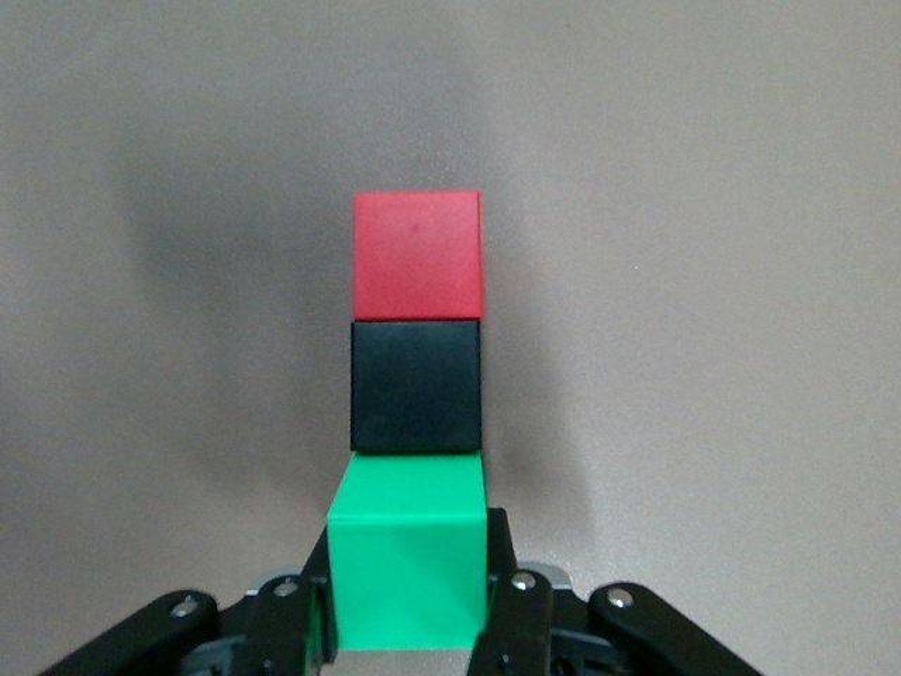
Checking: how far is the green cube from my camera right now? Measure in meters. 0.120 m
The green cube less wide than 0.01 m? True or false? false
